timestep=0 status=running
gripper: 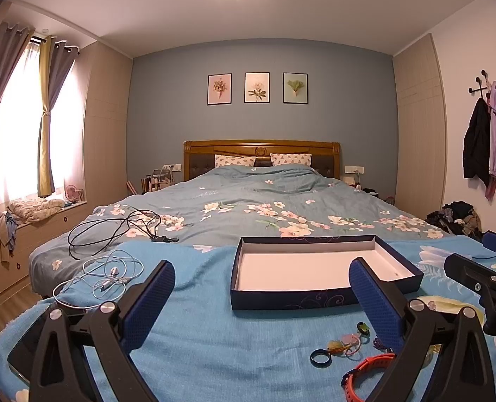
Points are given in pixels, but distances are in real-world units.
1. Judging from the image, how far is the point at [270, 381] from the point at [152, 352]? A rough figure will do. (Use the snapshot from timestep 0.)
0.12 m
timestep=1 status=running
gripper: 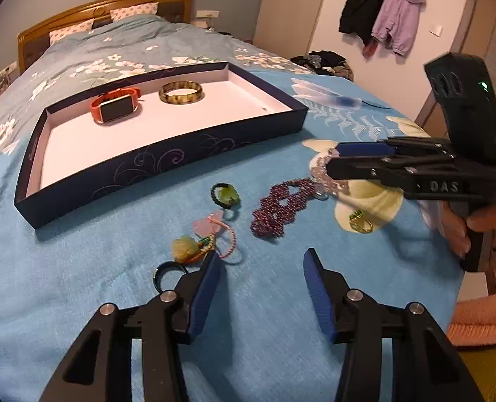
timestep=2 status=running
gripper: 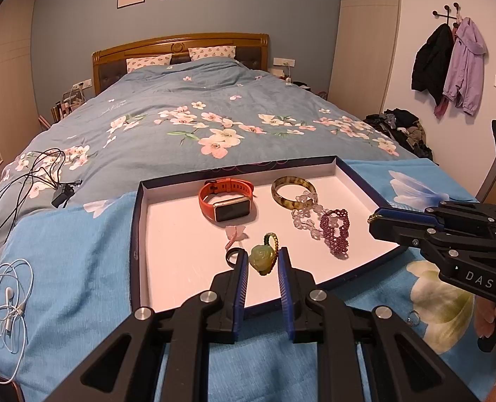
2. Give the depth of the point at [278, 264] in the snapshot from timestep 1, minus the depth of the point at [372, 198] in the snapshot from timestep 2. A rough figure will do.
-0.13 m
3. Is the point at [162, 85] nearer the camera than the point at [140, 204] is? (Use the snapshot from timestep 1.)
Nope
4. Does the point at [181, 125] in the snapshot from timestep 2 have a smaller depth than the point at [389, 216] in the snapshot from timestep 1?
Nope
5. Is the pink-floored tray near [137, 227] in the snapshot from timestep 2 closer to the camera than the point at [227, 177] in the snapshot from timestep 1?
Nope
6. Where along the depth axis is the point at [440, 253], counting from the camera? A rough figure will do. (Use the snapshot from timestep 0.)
0.34 m
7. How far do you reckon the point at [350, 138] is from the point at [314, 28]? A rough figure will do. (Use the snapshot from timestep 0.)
1.40 m
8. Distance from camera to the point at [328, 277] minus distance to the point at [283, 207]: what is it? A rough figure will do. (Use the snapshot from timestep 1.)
-0.08 m
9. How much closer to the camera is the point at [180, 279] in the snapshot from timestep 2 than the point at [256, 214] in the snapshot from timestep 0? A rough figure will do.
0.61 m
